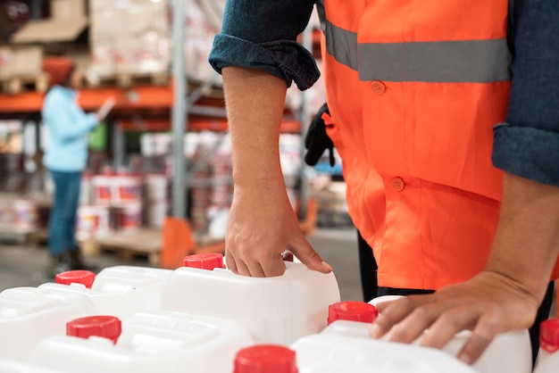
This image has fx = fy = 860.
[request] Depth estimate for the red screw cap at pixel (95, 327), please. Use mm.
[reply] Close to 984 mm.
[request] Give an estimate of the distance between point (347, 97) and the blue denim cuff at pixel (266, 59). Use mm.
[reply] ~137 mm
[request] How far off is the white plastic jerrycan at pixel (254, 298) from whoever took this picture? Use mm.
[reply] Approximately 1063 mm.
[request] Compute the depth of the blue denim cuff at pixel (266, 59) in camera coordinates. Use mm.
[reply] The camera is 1169 mm from the blue denim cuff at pixel (266, 59).
[request] how about point (347, 97), is it farther than 580 mm from the camera
[reply] yes
[request] please estimate depth for point (470, 306)
Use mm.
[reply] Somewhere near 948 mm.
